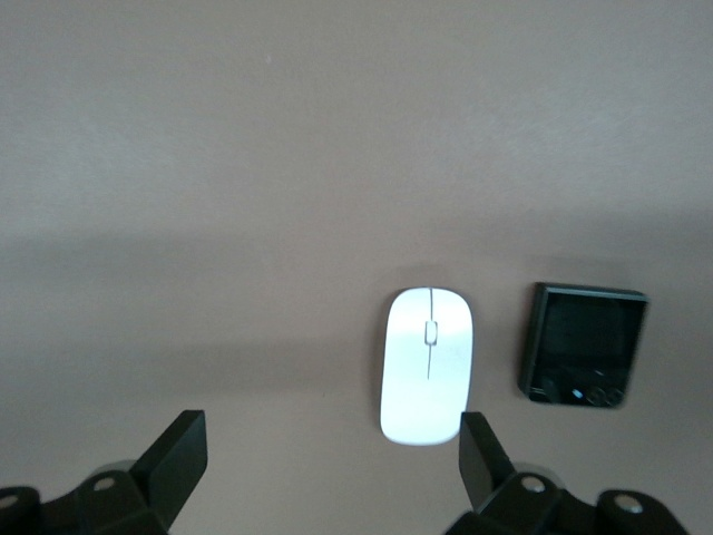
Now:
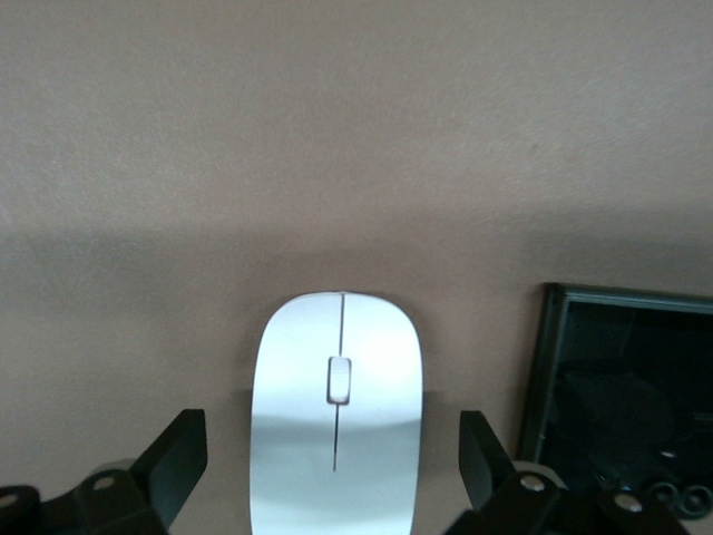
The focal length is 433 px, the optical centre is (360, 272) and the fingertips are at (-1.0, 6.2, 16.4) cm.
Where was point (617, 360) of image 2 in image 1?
[573, 326]
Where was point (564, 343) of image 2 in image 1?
[545, 318]
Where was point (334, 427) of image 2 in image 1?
[428, 356]
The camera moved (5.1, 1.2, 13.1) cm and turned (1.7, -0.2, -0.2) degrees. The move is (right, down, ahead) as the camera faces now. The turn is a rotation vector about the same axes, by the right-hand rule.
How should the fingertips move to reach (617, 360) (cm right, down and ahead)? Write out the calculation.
Same point in image 1: (573, 326)
Lens distortion: small
Without the rotation = (573, 326) rotated by (-1.7, 0.2, 0.2) degrees = (576, 340)
Disparity in x = 576 − 617 = -41 px
Pixels from centre = 576 − 360 = 216 px
Depth = (focal length × move right − pixels from centre × move ahead) / disparity = (433 × 5.1 − 216 × 13.1) / (-41) = (2208.3 − 2829.6) / (-41) = -621.3 / (-41) = 15.2 cm
Right of the camera = (x − centre x) × depth / focal length = (617 − 360) × 15.2 / 433 = 9.0 cm
Down from the camera = (y − centre y) × depth / focal length = (360 − 272) × 15.2 / 433 = 3.1 cm
Offset = (right, down, depth) − fingertips = (9.0, 3.1, 15.2) − (-1.0, 6.2, 16.4) = (10.0, -3.1, -1.2) cm
Between the fingers? no
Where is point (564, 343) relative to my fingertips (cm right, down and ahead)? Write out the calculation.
Same point in image 1: (545, 318)
Lens distortion: small
Without the rotation = (545, 318) rotated by (-1.7, 0.2, 0.2) degrees = (547, 332)
Disparity in x = 547 − 564 = -17 px
Pixels from centre = 547 − 360 = 187 px
Depth = (focal length × move right − pixels from centre × move ahead) / disparity = (433 × 5.1 − 187 × 13.1) / (-17) = (2208.3 − 2449.7) / (-17) = -241.4 / (-17) = 14.2 cm
Right of the camera = (x − centre x) × depth / focal length = (564 − 360) × 14.2 / 433 = 6.7 cm
Down from the camera = (y − centre y) × depth / focal length = (343 − 272) × 14.2 / 433 = 2.3 cm
Offset = (right, down, depth) − fingertips = (6.7, 2.3, 14.2) − (-1.0, 6.2, 16.4) = (7.7, -3.9, -2.2) cm
Between the fingers? no
